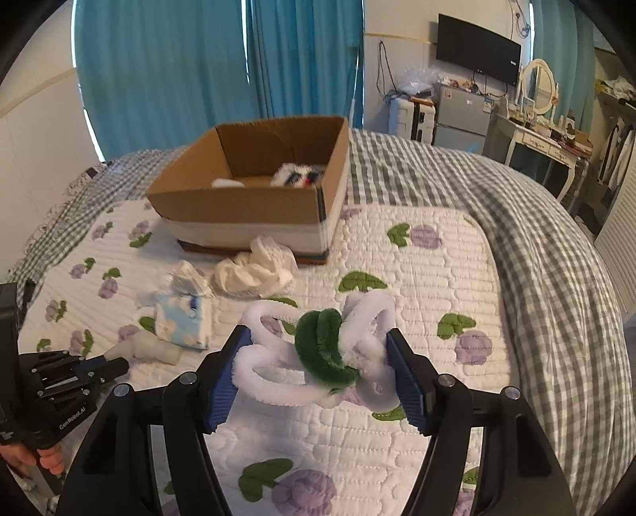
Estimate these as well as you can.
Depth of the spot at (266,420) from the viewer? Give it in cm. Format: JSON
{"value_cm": 16.8}
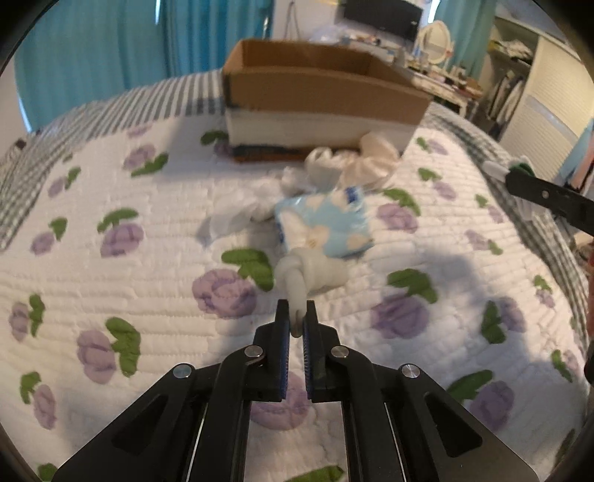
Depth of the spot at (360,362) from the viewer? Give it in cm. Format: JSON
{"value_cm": 6.7}
